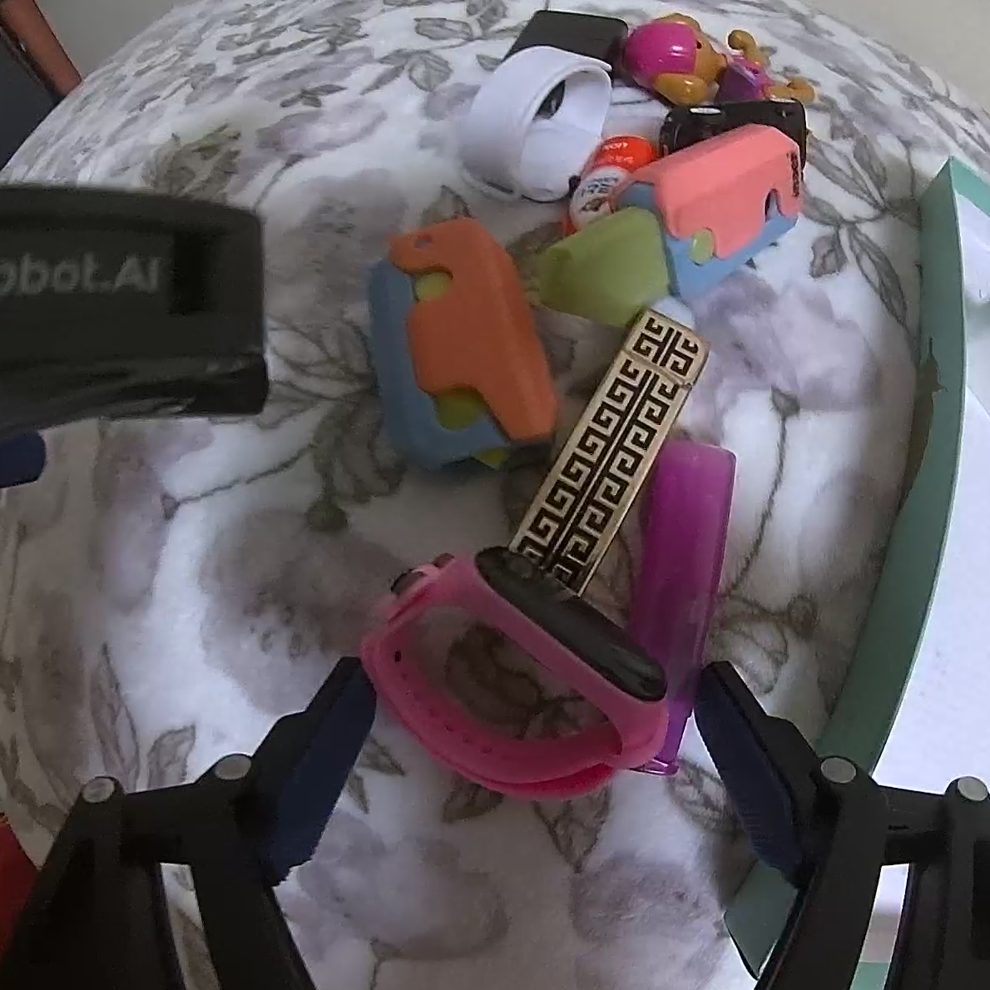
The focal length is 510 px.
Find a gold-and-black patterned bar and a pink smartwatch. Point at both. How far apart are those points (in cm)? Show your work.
Gold-and-black patterned bar: pixel (616, 448), depth: about 11.6 cm
Pink smartwatch: pixel (521, 689), depth: about 12.3 cm
Difference in the image plane: about 6.2 cm
Depth difference = 12.3 - 11.6 = 0.7 cm
Total distance = sqrt(difference in the image plane^2 + depth difference^2) = sqrt(6.2^2 + 0.7^2) = 6.2 cm
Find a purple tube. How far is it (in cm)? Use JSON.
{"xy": [679, 572], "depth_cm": 11.7}
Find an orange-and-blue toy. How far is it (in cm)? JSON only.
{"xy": [462, 348], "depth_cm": 11.6}
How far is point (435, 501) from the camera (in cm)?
13.2
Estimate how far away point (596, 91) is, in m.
0.130
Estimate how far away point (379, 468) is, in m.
0.134
